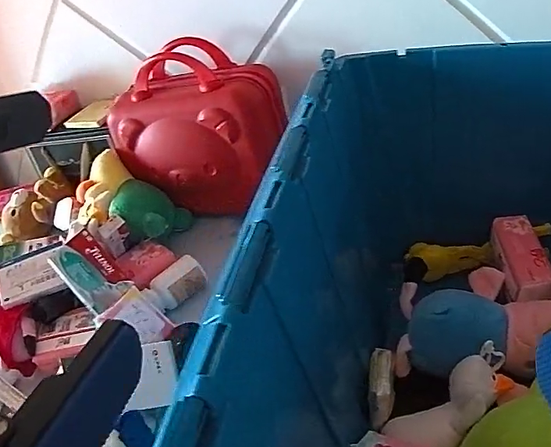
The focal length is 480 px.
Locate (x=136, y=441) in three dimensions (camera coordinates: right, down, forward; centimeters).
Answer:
(-16.2, 24.7, 48.9)

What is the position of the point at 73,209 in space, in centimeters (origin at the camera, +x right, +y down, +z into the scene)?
(-33.4, -1.9, 74.5)

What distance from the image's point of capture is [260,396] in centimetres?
23.2

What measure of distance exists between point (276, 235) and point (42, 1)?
0.86 metres

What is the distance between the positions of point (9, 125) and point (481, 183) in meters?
0.51

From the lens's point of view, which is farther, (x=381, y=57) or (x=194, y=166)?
(x=194, y=166)

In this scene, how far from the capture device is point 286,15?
708 mm

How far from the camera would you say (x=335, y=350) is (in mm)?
353

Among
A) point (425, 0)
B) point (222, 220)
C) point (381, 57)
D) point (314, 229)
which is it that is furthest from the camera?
point (222, 220)

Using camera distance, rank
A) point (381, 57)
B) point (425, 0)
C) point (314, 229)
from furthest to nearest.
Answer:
point (425, 0) > point (381, 57) > point (314, 229)

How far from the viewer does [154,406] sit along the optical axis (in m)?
0.51

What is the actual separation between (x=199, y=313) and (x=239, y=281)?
1.429ft

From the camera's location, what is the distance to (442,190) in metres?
0.55

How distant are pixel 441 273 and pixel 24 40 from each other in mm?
947

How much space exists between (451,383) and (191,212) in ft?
1.80

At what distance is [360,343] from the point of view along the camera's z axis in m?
0.42

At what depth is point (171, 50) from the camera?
737 mm

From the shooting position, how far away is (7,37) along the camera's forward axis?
908mm

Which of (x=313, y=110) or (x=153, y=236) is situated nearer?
(x=313, y=110)

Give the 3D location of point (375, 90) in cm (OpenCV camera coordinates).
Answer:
(10.9, -14.7, 50.6)

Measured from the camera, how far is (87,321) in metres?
0.62

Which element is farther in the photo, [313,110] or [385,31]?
[385,31]

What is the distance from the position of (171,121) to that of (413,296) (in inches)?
17.71
